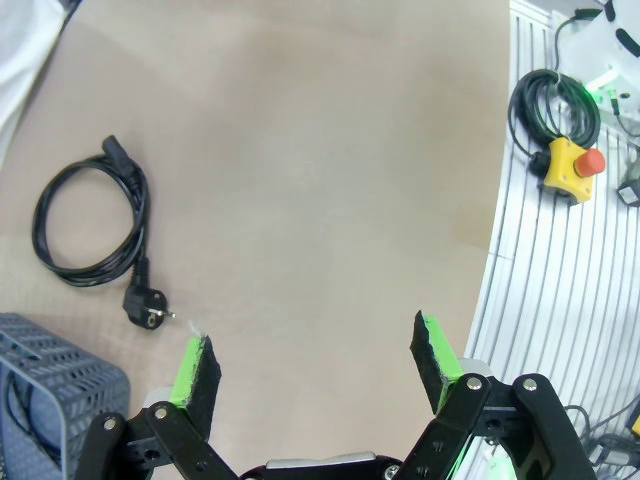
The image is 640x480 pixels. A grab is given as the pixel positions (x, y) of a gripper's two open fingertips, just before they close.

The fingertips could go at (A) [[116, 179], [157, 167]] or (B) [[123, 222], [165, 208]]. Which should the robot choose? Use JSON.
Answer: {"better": "B", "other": "slips"}

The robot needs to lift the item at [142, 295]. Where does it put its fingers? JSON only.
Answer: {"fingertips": [[82, 295], [87, 257]]}

